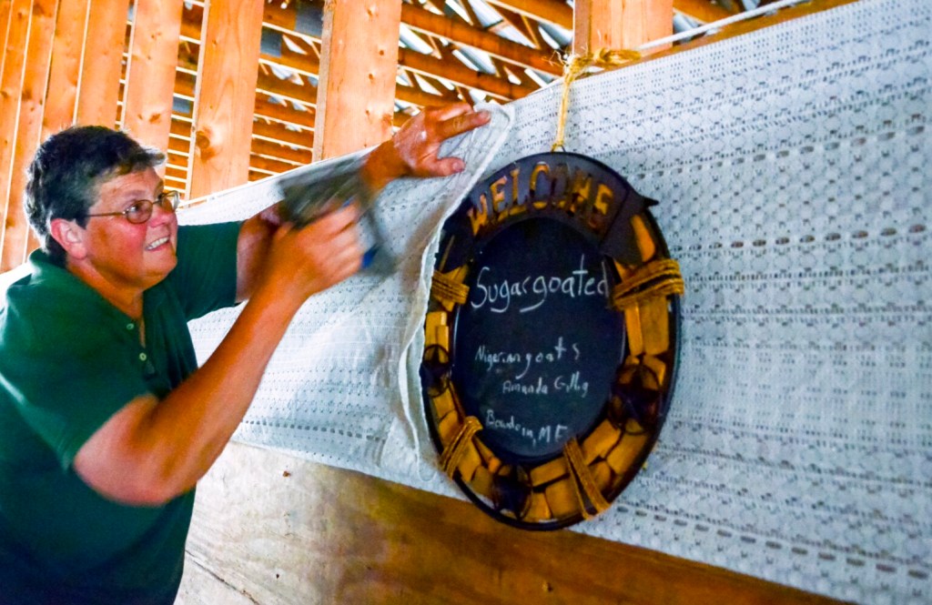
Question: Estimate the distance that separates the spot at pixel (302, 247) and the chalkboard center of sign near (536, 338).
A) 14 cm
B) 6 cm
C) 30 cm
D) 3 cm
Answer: C

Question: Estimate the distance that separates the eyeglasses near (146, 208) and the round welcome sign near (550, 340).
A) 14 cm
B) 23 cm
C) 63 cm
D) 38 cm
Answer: C

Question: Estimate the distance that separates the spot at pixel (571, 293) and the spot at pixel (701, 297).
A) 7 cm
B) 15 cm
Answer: B

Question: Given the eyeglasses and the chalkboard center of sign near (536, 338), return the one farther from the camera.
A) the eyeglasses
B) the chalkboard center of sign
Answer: A

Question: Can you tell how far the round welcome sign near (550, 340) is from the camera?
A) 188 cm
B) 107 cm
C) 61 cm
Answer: B

